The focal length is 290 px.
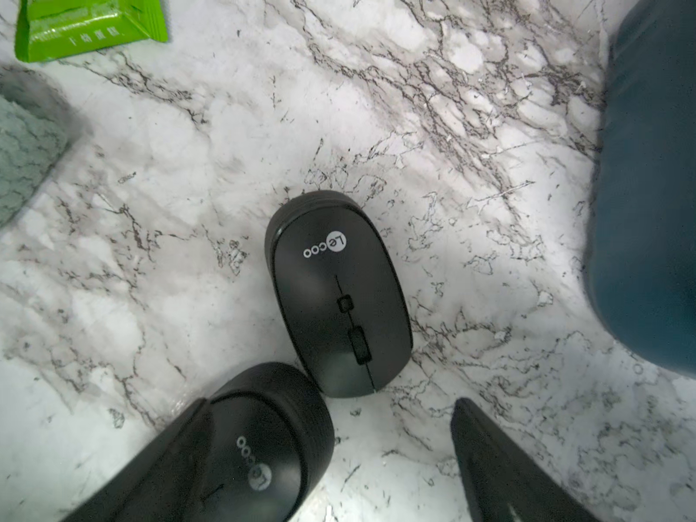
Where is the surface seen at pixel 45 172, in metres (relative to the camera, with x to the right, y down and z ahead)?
(-0.174, -0.048, 0.160)

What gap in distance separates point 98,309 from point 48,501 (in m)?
0.09

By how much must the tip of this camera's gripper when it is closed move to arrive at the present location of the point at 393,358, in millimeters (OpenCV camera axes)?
(25, -5, 48)

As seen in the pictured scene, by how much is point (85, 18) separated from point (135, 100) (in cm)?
5.1

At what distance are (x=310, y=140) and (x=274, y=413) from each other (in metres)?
0.14

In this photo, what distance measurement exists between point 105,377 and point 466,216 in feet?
0.71

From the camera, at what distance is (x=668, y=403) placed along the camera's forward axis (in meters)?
0.17

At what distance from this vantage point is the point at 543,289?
0.572 feet

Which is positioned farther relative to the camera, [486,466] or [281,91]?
[281,91]

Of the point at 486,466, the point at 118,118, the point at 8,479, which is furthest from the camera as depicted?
the point at 118,118

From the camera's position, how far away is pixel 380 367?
14.2 centimetres

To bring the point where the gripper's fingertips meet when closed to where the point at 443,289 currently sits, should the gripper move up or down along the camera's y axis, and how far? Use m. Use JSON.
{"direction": "up", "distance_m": 0.034}

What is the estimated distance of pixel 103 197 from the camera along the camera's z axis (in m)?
0.17

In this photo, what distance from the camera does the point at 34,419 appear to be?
0.14m

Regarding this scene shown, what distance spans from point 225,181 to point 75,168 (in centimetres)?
8.9

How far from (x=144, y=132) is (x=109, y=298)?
0.10 meters

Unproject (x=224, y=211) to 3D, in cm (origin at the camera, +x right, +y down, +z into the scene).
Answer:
(-7.3, -2.7, 16.9)

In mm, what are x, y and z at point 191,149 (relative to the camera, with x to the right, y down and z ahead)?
(-96, -64, 174)

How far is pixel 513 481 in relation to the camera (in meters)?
0.07

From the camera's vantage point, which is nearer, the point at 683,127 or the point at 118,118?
the point at 683,127

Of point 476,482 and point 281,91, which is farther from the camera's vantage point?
point 281,91

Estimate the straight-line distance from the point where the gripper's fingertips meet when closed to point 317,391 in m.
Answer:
0.06

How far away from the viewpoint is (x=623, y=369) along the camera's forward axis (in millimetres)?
169

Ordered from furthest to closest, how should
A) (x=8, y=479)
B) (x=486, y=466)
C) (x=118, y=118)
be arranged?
(x=118, y=118), (x=8, y=479), (x=486, y=466)

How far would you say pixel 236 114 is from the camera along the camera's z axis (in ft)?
0.59

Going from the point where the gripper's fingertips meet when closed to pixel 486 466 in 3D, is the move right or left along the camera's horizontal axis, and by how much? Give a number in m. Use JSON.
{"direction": "right", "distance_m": 0.040}

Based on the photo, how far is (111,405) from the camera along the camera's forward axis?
0.15 metres
